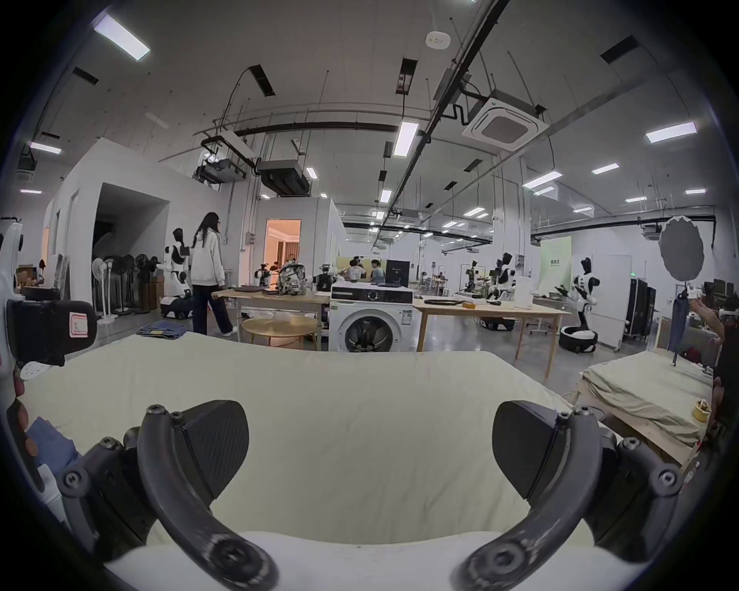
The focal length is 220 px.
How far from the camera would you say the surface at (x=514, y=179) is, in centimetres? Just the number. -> 540
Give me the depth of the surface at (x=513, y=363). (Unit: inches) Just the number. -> 89
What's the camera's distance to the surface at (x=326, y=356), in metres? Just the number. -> 0.97
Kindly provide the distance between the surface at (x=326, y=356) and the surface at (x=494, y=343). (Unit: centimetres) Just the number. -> 319
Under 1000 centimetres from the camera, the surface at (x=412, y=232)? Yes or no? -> yes
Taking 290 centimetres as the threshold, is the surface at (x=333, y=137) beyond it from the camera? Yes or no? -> yes
